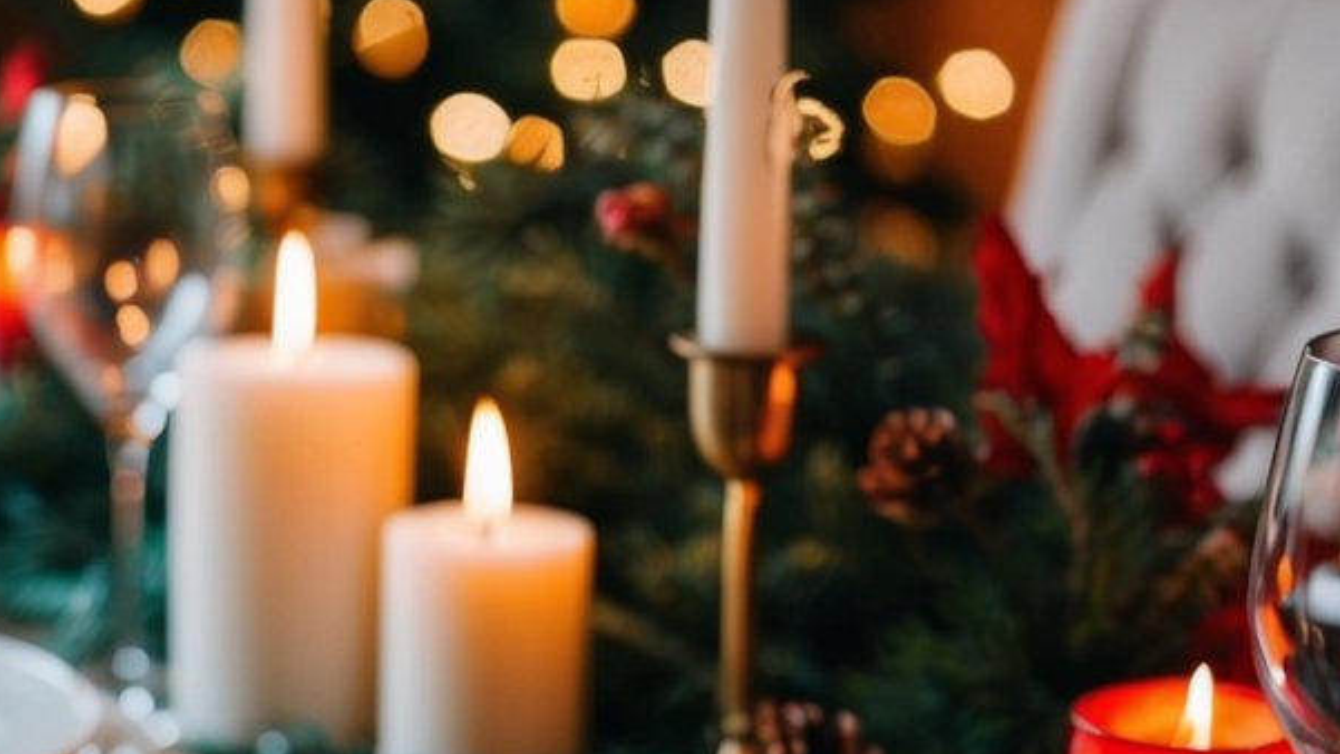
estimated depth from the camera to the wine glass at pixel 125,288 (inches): 55.2
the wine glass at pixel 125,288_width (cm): 6.3
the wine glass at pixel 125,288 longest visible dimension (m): 0.194
